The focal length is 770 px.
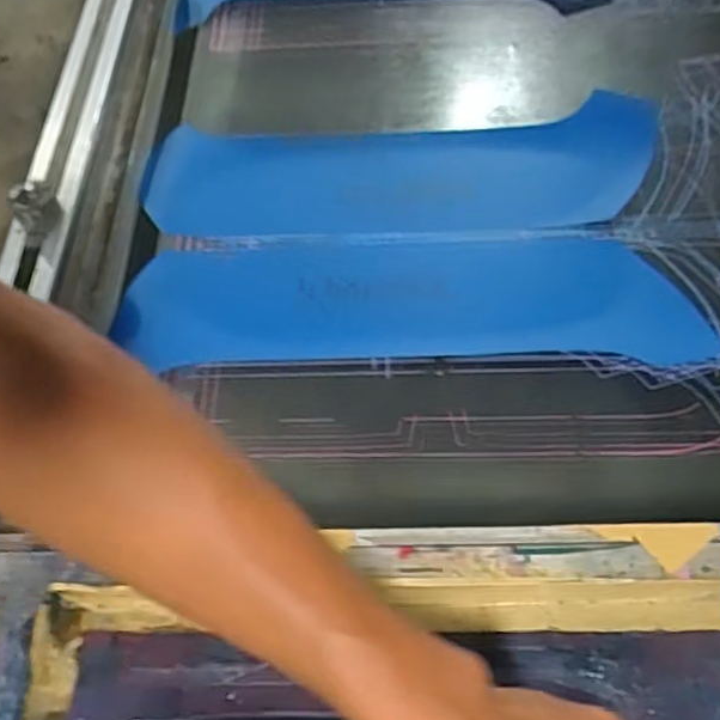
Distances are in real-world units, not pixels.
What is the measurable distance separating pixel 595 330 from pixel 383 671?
0.388m

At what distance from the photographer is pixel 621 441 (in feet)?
1.891

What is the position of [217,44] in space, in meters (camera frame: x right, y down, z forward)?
(-0.155, -0.341, 0.836)

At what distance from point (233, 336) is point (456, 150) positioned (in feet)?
0.938

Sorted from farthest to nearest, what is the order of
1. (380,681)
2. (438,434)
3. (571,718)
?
(438,434) > (571,718) > (380,681)

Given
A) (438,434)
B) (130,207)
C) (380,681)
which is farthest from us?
(130,207)

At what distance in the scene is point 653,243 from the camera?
67.2cm

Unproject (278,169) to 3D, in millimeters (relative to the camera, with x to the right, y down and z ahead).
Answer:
(-76, -177, 716)

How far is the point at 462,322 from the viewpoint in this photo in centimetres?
62.4

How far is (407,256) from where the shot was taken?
2.204ft

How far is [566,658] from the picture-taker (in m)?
0.482

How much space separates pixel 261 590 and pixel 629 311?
433mm

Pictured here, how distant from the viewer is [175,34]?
2.888 ft

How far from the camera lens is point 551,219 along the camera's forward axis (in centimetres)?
68.9

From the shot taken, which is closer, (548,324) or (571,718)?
(571,718)

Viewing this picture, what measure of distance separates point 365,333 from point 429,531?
0.601ft

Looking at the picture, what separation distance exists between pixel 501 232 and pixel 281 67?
0.329 metres

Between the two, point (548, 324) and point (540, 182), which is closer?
point (548, 324)

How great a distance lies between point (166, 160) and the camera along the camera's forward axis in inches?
28.83

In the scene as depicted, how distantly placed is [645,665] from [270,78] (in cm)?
66.2

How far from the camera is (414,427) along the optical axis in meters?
0.585

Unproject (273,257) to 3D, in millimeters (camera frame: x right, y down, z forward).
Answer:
(-76, -90, 677)

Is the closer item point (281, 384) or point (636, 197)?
point (281, 384)
